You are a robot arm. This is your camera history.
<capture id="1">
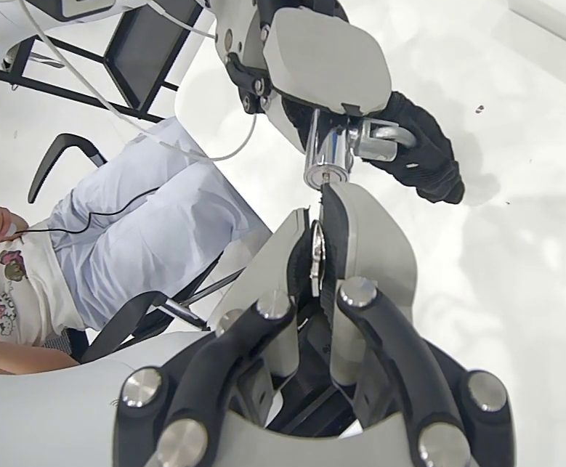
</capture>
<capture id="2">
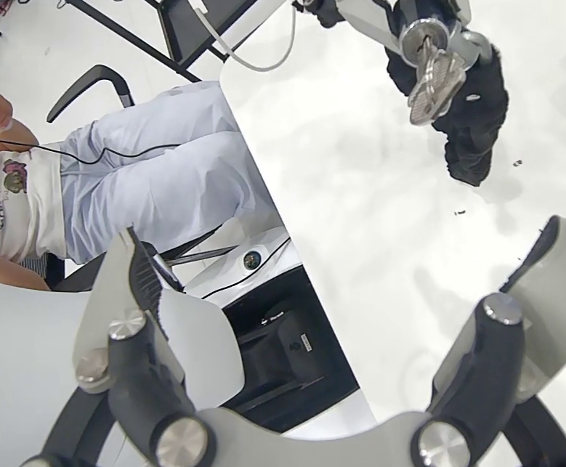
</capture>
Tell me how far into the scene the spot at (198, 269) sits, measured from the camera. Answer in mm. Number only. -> 1157
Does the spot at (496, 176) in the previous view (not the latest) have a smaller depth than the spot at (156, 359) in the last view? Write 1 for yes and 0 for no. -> 0
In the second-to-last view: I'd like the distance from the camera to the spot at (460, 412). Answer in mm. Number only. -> 69
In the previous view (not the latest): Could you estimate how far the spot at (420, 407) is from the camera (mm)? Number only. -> 64
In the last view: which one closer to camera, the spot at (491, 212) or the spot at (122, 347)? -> spot at (122, 347)
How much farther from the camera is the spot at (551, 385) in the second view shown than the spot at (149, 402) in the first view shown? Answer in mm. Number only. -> 238
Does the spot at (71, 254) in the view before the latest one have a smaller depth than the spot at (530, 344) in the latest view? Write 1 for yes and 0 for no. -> 0
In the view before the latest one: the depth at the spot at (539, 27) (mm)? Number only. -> 304
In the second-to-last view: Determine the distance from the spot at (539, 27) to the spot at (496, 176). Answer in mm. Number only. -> 164
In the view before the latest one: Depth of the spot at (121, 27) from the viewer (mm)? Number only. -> 1166
